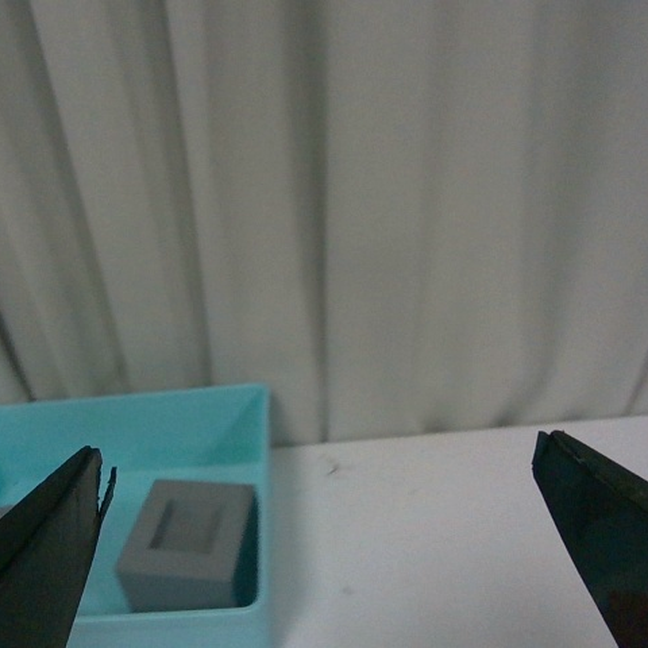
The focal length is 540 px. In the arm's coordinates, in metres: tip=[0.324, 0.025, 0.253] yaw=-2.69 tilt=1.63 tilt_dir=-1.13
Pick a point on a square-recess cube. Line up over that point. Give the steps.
Square-recess cube: pixel (188, 556)
Where the gripper would land: below the image
Offset right in the image ≈ -0.088 m
Offset up in the image ≈ 0.197 m
Image right, in the arm's axes = (cos(yaw), sin(yaw)) = (cos(-2.69), sin(-2.69)) = (-0.900, -0.436)
Image up, in the arm's axes = (-sin(yaw), cos(yaw)) = (0.436, -0.900)
Move = offset right × image right + offset up × image up = -0.088 × (-0.900, -0.436) + 0.197 × (0.436, -0.900) = (0.165, -0.139) m
Goal = tip + move = (0.324, 0.025) + (0.165, -0.139) = (0.489, -0.114) m
Distance to move = √(0.165² + (-0.139)²) = 0.216 m
Lined up already (within 0.02 m)? 0.216 ≥ 0.02, so no
